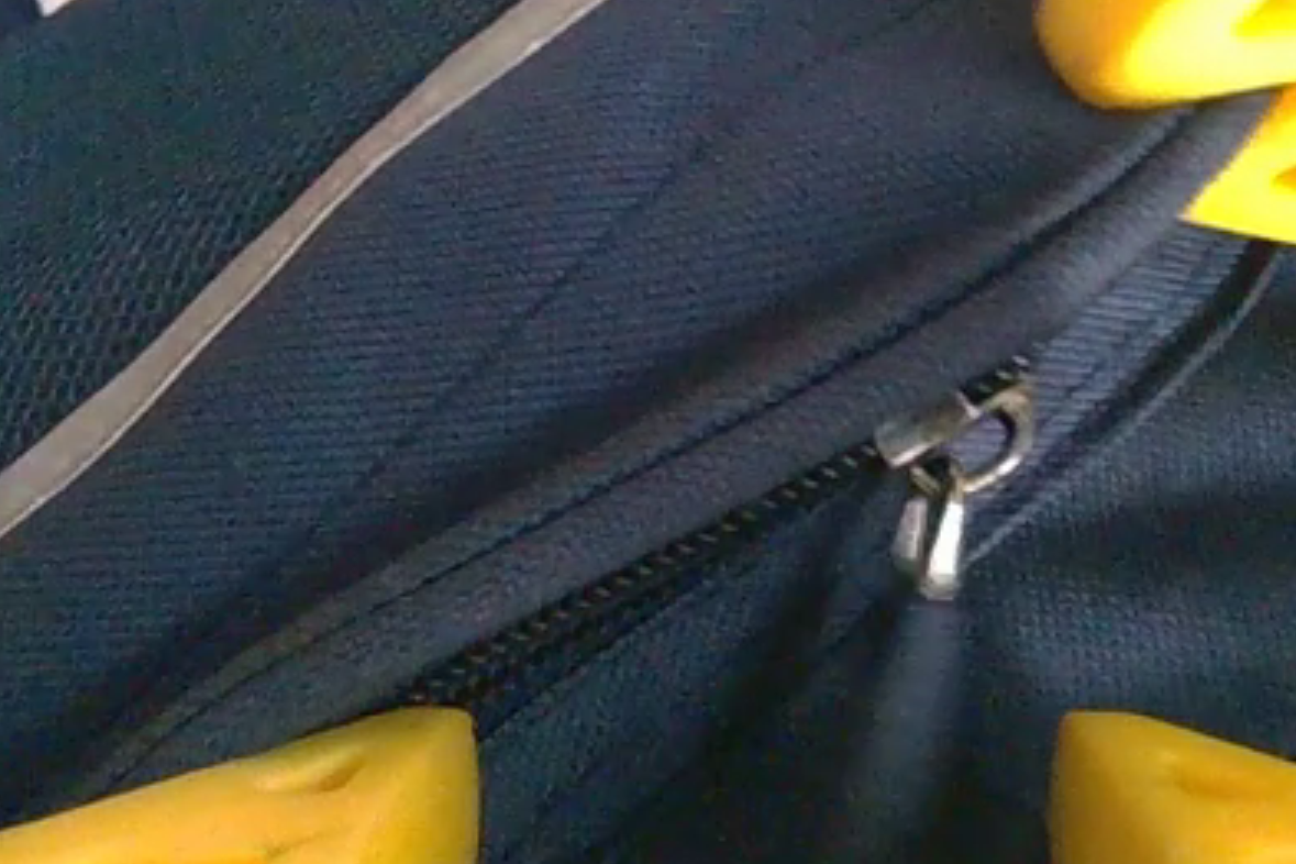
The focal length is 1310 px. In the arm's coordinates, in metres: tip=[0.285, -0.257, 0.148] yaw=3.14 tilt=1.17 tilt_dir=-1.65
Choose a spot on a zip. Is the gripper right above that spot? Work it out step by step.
Zip: at (915, 443)
Spot straight below the gripper: (733, 817)
Gap right in the image: about 0.009 m
Gap up in the image: about 0.021 m
Image right, in the arm's axes = (cos(yaw), sin(yaw)) = (cos(3.14), sin(3.14)) = (-1.000, 0.002)
Image up, in the arm's axes = (-sin(yaw), cos(yaw)) = (-0.002, -1.000)
Move = gap right * image right + gap up * image up = 0.009 * (-1.000, 0.002) + 0.021 * (-0.002, -1.000) = (-0.009, -0.021) m
New position = tip + move = (0.285, -0.257) + (-0.009, -0.021) = (0.276, -0.278) m
Length of the move = sqrt((-0.009)^2 + (-0.021)^2) = 0.023 m
Lined up (within 0.02 m)? 0.023 >= 0.02, so no
